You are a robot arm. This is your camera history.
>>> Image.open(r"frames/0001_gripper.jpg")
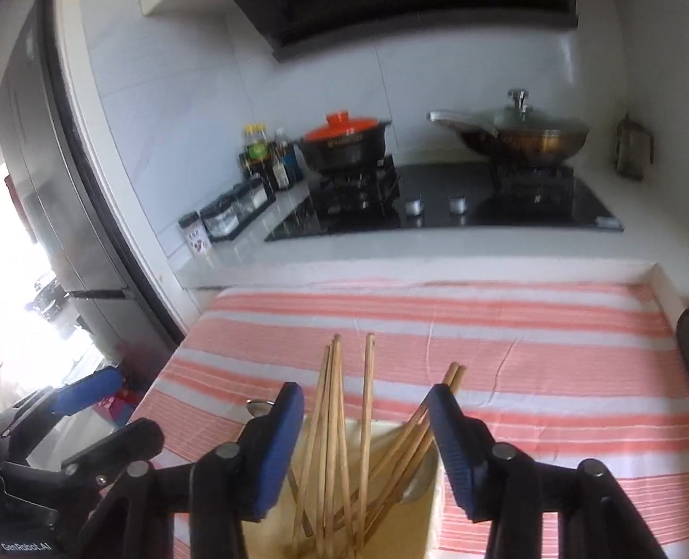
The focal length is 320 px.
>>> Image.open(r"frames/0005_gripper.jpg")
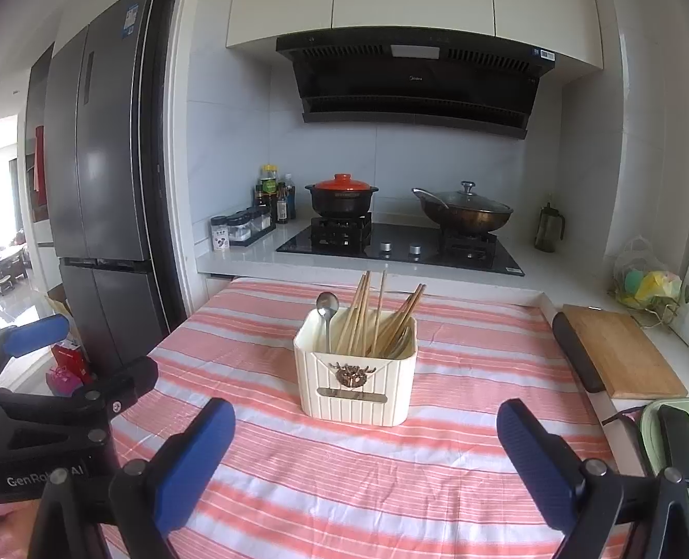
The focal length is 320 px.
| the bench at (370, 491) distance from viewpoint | 325 mm |
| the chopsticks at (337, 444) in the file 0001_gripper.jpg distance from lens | 219 mm |
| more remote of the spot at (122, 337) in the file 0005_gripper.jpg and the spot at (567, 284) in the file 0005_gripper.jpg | the spot at (122, 337) in the file 0005_gripper.jpg |
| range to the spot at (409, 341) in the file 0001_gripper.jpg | 433 mm |
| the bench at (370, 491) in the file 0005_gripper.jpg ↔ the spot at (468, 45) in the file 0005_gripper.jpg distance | 1114 mm |
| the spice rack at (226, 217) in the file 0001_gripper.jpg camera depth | 791 mm |
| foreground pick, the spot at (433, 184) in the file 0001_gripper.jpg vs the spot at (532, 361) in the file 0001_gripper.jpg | the spot at (532, 361) in the file 0001_gripper.jpg |
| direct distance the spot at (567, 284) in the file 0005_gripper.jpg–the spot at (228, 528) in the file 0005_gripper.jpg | 989 mm |
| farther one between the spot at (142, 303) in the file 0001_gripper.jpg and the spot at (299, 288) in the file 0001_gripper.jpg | the spot at (142, 303) in the file 0001_gripper.jpg |
